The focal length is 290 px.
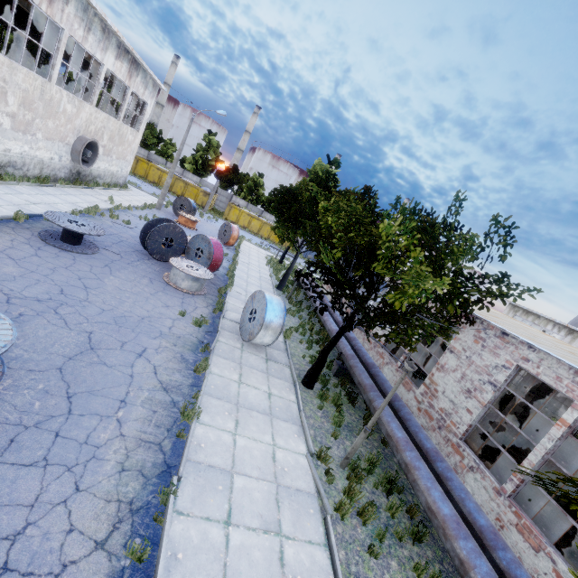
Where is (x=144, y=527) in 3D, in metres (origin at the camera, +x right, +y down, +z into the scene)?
(-2.18, 3.60, 4.36)

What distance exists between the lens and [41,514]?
3949 mm

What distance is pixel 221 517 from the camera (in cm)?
502

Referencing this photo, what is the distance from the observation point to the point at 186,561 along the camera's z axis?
13.9 feet

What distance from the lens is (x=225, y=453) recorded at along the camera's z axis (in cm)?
623

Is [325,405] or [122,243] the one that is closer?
[325,405]

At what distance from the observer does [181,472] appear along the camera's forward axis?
206 inches

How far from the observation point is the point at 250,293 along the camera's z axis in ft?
56.7

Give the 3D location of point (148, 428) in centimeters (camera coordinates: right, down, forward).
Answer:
(-287, 285, 590)

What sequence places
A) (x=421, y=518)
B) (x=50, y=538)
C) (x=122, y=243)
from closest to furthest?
(x=50, y=538), (x=421, y=518), (x=122, y=243)

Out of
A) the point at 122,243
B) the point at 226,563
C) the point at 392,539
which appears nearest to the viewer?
the point at 226,563

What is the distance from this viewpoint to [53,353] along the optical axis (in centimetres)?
646

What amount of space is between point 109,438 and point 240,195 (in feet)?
164

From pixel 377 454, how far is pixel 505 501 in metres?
3.68

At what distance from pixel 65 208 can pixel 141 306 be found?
991 centimetres

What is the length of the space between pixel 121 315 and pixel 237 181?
51.5 m

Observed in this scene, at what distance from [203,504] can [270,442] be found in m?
2.31

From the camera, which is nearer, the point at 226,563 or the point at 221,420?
the point at 226,563

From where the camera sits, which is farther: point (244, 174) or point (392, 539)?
point (244, 174)

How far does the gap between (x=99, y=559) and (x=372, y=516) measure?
5.03 m

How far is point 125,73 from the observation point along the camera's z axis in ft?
68.6

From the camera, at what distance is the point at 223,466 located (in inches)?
233

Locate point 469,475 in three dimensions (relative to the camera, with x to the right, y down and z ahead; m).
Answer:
(5.59, 5.79, 8.97)
